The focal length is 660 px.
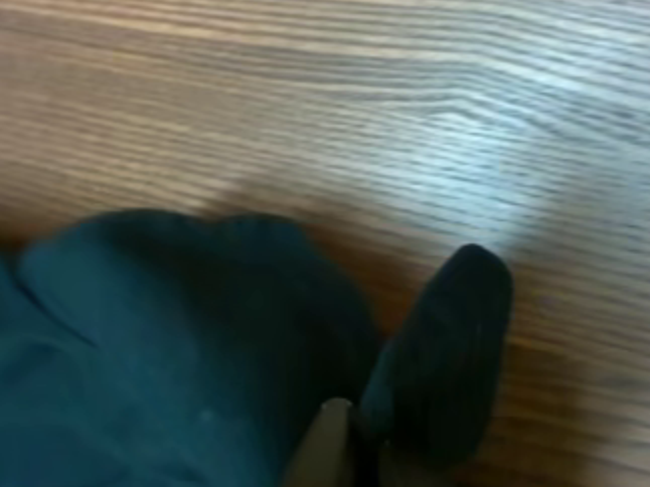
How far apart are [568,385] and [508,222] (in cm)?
6.5

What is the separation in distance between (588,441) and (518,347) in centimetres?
4.3

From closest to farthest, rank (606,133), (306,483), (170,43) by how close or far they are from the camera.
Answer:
(306,483)
(606,133)
(170,43)

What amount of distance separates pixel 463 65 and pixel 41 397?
0.24 metres

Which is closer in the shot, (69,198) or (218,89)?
(218,89)

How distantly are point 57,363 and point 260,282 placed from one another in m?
0.12

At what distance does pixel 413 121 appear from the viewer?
0.25m

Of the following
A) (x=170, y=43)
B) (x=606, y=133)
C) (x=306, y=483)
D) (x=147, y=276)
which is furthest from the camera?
(x=170, y=43)

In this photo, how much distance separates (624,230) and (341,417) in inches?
7.14

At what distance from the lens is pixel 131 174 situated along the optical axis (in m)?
0.30

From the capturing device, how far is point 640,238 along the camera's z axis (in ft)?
0.75

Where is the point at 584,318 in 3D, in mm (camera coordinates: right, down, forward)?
(96, 28, 238)

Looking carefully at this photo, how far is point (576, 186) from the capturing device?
9.23 inches

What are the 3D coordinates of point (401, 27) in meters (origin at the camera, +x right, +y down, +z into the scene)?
(0.030, -0.086, 0.251)

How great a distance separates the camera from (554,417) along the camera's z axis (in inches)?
9.67

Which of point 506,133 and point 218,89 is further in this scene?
point 218,89

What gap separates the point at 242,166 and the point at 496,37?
0.385ft

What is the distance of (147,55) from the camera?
0.29 meters

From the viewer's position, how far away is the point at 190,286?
259 millimetres

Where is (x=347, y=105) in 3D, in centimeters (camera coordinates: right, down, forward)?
(0.9, -5.6, 26.2)

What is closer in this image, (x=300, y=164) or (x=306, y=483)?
(x=306, y=483)

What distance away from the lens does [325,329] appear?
260 millimetres

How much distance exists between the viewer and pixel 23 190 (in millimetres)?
323
